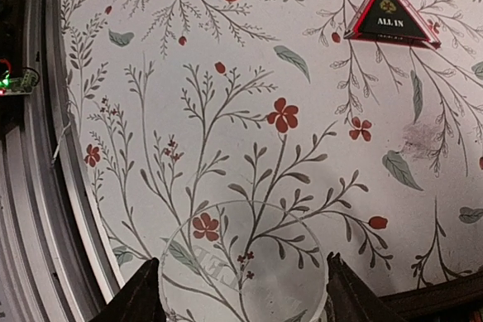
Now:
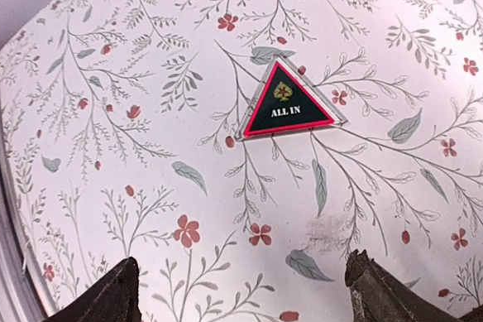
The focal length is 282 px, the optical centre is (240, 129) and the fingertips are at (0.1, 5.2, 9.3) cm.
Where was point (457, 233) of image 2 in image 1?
out of view
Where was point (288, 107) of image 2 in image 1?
[393, 19]
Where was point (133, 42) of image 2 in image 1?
out of view
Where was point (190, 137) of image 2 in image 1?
[295, 26]
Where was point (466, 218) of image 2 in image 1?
out of view
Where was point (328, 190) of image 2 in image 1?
[424, 101]
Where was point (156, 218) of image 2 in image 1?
[249, 98]
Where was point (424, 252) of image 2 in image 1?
out of view
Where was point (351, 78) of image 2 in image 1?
[443, 14]
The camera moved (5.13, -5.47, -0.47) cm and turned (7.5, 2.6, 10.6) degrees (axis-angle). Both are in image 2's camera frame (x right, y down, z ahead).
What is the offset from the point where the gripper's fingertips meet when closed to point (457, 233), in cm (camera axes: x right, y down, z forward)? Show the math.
Same point in image 1: out of view, so can't triangulate
Estimated depth ≈ 13.6 cm
Right of the camera ≈ 14.1 cm
Down from the camera ≈ 6.7 cm
Offset = (right, down, depth) - fingertips = (14.1, 6.7, 13.6) - (0.1, 5.2, 9.3) = (14.0, 1.5, 4.3) cm
Is that point where the fingertips would close? no
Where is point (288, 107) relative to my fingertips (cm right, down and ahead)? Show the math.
Same point in image 1: (393, 19)
Lens distortion: too large to triangulate
Estimated depth ≈ 18.0 cm
Right of the camera = (x - centre x) * depth / focal length = (288 - 240) * 18.0 / 282 = 3.1 cm
Down from the camera = (y - centre y) * depth / focal length = (107 - 129) * 18.0 / 282 = -1.4 cm
Offset = (right, down, depth) - fingertips = (3.1, -1.4, 18.0) - (0.1, 5.2, 9.3) = (3.0, -6.6, 8.7) cm
Is that point where the fingertips would close? no
